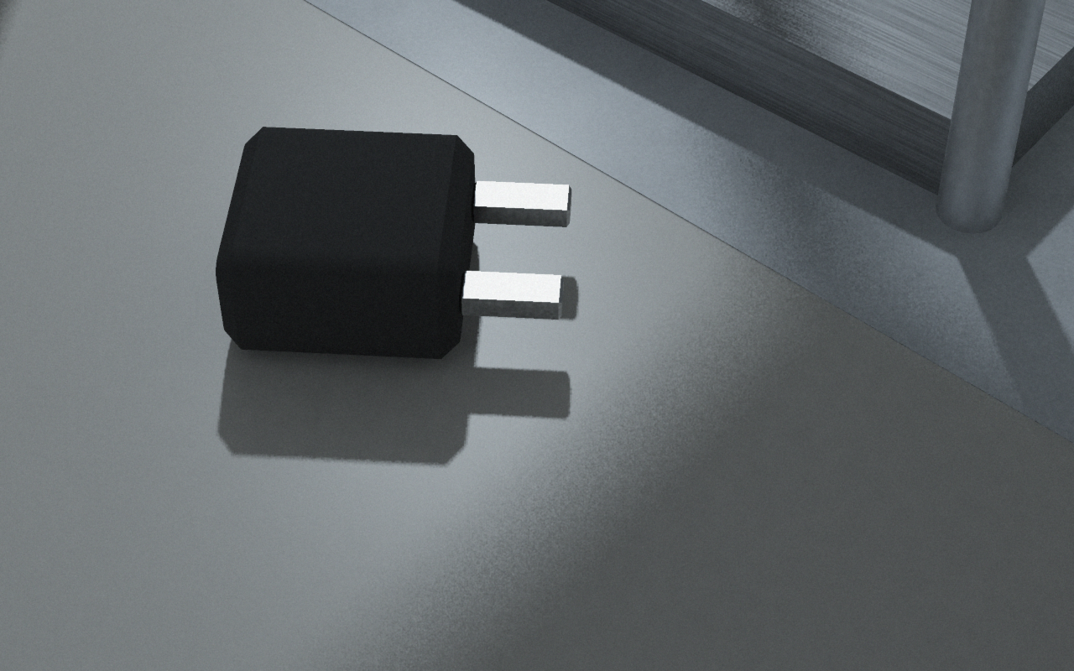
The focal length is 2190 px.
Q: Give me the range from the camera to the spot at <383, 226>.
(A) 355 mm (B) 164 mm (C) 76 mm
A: (A) 355 mm
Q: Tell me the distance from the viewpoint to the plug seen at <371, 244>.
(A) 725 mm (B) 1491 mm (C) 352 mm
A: (C) 352 mm
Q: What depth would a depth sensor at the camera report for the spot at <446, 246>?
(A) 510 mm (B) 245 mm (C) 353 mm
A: (C) 353 mm
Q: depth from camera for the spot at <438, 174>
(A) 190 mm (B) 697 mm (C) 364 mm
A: (C) 364 mm
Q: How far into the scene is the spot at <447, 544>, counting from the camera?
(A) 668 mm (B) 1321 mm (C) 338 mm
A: (C) 338 mm
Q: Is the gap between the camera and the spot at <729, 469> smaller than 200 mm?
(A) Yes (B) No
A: (B) No
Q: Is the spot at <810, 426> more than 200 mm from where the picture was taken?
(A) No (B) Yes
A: (B) Yes
